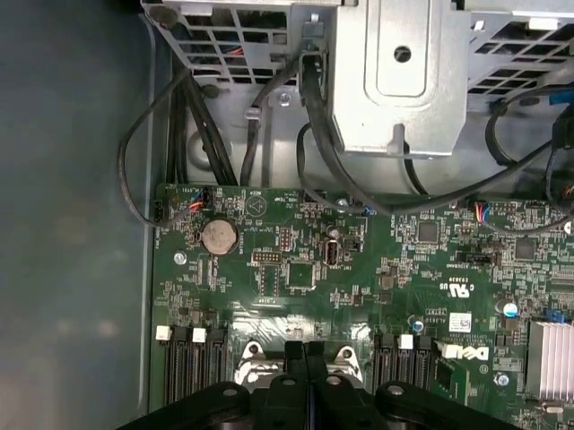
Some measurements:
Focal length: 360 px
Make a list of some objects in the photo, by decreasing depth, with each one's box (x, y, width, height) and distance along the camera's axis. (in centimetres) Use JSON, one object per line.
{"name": "black cable", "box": [166, 91, 12, 93], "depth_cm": 22.4}
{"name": "silver metal bracket", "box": [244, 107, 18, 15], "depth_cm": 22.0}
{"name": "black cable", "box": [182, 84, 45, 101], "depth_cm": 22.0}
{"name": "black cable", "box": [183, 75, 55, 111], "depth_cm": 21.4}
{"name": "black cable", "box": [404, 142, 25, 53], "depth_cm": 21.2}
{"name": "green circuit board", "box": [150, 185, 424, 245], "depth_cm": 21.2}
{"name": "black memory slot", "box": [174, 342, 13, 59], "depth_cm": 21.1}
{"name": "black memory slot", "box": [208, 330, 19, 55], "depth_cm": 21.0}
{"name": "black memory slot", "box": [192, 343, 15, 49], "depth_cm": 21.0}
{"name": "black cable", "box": [296, 123, 69, 91], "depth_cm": 21.0}
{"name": "black memory slot", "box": [164, 342, 11, 62], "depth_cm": 20.9}
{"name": "black memory slot", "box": [372, 334, 26, 58], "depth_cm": 20.8}
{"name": "black memory slot", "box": [397, 349, 17, 35], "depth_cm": 20.8}
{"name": "black memory slot", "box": [413, 336, 20, 54], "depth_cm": 20.6}
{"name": "silver metal heatsink", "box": [526, 322, 48, 78], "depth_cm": 20.0}
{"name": "black cable", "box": [239, 57, 60, 129], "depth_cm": 19.5}
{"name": "black cable", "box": [485, 85, 89, 81], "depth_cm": 19.5}
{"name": "black cable", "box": [301, 58, 250, 157], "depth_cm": 14.3}

